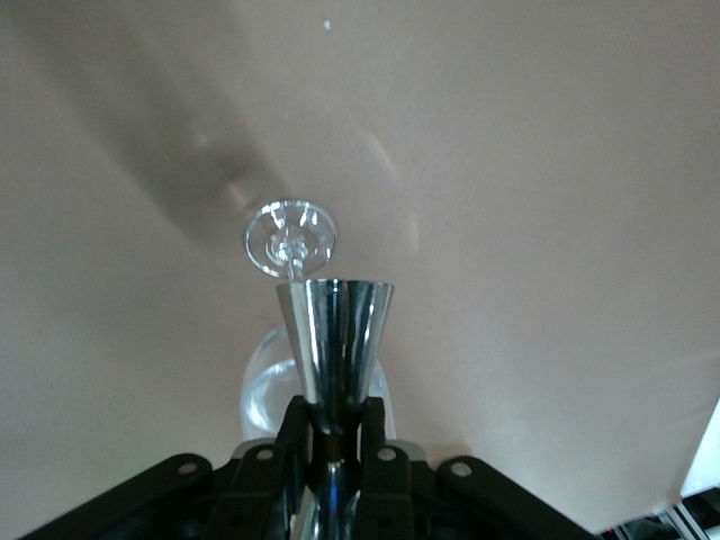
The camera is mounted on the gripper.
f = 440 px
When pixel (165, 192) and pixel (561, 171) are compared by camera distance, the farther is pixel (561, 171).
When pixel (615, 471) and pixel (468, 232) are compared by camera distance, the farther is pixel (615, 471).
When pixel (416, 262) and pixel (476, 37) are compared by camera distance, the farther is pixel (416, 262).
From pixel (468, 232) to pixel (416, 262) it is 5.0 cm.
The photo places pixel (190, 306) at a depth of 35.5 cm.
As the crow flies, pixel (561, 171) to pixel (476, 37) is 13.4 cm.
